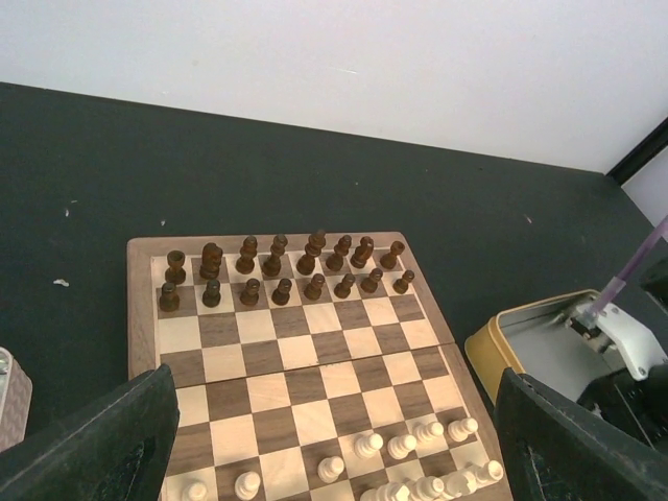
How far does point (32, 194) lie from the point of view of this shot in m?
0.387 meters
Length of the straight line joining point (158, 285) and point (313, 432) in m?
0.174 meters
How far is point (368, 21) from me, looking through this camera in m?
0.512 meters
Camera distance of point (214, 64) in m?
0.519 meters
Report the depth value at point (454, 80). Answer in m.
0.607 meters
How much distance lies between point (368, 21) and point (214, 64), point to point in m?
0.203 meters
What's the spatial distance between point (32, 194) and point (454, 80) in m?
0.554 meters
